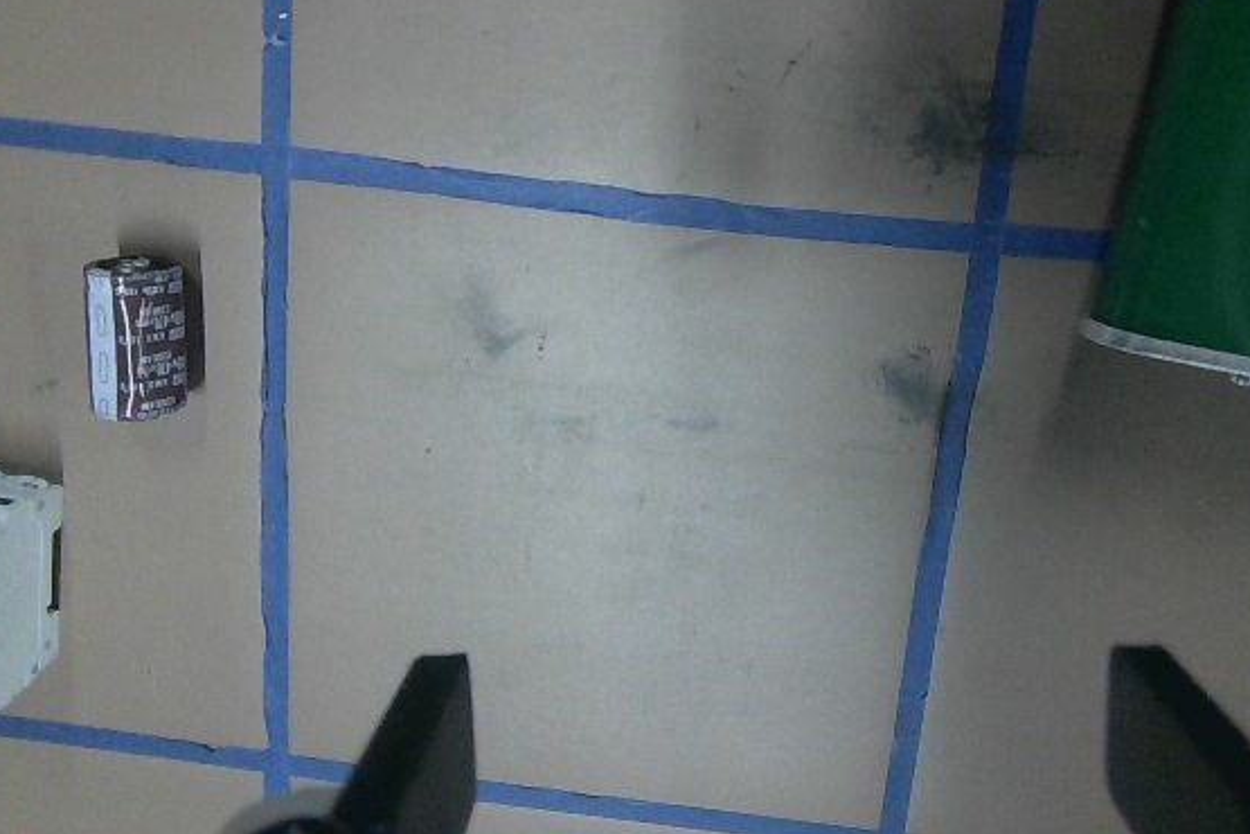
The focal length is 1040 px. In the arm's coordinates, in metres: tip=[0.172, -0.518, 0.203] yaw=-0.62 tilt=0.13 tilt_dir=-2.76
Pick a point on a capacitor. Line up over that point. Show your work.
Capacitor: pixel (136, 294)
Spot straight below the gripper: (778, 337)
Error right in the image ≈ -0.210 m
Error up in the image ≈ 0.021 m
Image right, in the arm's axes = (cos(yaw), sin(yaw)) = (cos(-0.62), sin(-0.62)) = (0.814, -0.581)
Image up, in the arm's axes = (-sin(yaw), cos(yaw)) = (0.581, 0.814)
Move = error right * image right + error up * image up = -0.210 * (0.814, -0.581) + 0.021 * (0.581, 0.814) = (-0.159, 0.139) m
Goal = tip + move = (0.172, -0.518) + (-0.159, 0.139) = (0.013, -0.379) m
Length of the move = sqrt((-0.159)^2 + 0.139^2) = 0.211 m
Lined up before moving (within 0.02 m)? 0.211 >= 0.02, so no
